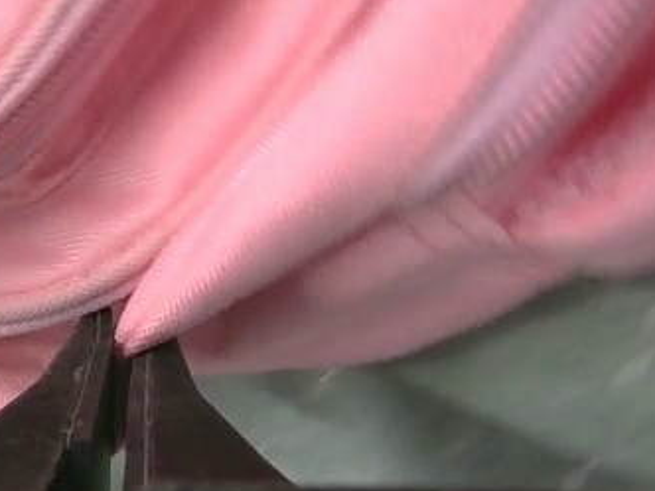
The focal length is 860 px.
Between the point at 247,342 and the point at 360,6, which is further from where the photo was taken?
the point at 247,342

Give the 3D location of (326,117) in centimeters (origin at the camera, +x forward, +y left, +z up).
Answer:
(11.3, 0.1, 1.7)

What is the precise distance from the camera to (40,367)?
0.460ft

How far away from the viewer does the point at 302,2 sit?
124 millimetres

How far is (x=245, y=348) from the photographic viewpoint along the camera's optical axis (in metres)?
0.155

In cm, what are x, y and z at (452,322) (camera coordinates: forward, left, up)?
(15.6, -2.1, -1.3)

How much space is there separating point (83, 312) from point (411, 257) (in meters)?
0.052

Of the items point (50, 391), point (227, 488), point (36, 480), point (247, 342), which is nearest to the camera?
point (227, 488)

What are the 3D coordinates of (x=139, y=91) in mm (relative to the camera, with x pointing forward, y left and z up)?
(129, 29, 24)

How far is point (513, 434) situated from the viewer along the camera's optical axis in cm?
17.0

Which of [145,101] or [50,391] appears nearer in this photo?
[50,391]

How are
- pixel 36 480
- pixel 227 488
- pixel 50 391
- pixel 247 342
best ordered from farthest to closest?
1. pixel 247 342
2. pixel 50 391
3. pixel 36 480
4. pixel 227 488

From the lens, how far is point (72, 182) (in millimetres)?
131

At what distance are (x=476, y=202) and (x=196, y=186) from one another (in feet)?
0.131

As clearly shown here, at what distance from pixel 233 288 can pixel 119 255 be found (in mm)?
20

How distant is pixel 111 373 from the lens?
0.113 metres

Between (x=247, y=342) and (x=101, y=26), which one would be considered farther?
(x=247, y=342)

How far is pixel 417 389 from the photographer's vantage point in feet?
0.582

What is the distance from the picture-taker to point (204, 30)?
0.127 metres

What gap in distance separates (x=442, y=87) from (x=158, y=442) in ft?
0.187

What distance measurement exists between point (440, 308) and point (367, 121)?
0.160 ft

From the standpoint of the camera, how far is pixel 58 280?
129 mm
